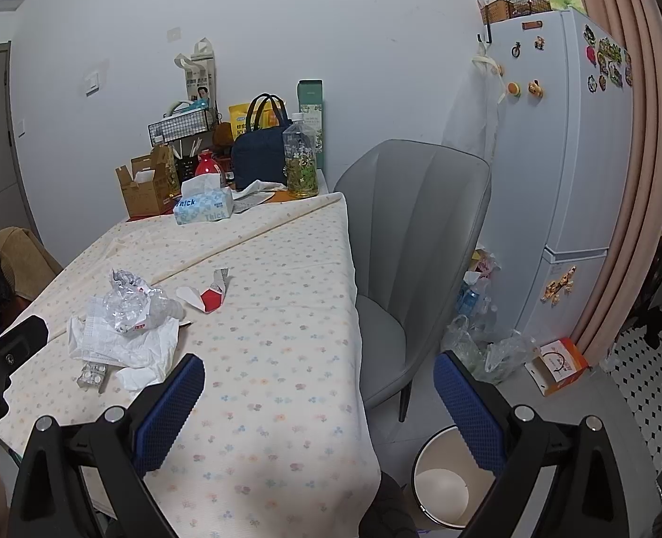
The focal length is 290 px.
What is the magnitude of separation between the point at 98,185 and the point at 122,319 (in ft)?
4.268

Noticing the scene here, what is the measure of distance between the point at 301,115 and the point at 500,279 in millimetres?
1021

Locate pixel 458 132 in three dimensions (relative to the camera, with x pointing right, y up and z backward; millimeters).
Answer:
(544, 572, -1040)

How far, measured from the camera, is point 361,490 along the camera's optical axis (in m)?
0.190

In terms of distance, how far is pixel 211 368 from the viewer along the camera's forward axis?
0.954 feet

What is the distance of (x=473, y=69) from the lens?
894 millimetres

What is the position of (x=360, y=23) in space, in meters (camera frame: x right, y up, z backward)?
(0.130, 0.958, -0.827)

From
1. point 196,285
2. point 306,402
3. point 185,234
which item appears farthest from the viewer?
point 185,234

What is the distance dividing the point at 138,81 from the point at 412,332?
4.655ft

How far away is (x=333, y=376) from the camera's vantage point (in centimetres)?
28.5

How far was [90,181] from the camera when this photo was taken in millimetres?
1045

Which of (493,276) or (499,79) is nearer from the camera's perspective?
(499,79)

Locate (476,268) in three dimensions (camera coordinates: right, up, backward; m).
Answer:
(0.652, 0.005, -1.186)

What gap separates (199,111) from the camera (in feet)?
2.825

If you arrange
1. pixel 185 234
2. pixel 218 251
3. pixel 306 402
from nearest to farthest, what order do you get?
pixel 306 402
pixel 218 251
pixel 185 234

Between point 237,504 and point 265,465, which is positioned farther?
point 265,465

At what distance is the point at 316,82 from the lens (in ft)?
2.935

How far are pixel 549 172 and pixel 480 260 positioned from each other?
0.535 metres

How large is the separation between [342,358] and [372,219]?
1.810ft

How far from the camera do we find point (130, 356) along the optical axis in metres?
0.261

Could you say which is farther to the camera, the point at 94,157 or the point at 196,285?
the point at 94,157

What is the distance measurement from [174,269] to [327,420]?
376 millimetres

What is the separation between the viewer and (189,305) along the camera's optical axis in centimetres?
38.6
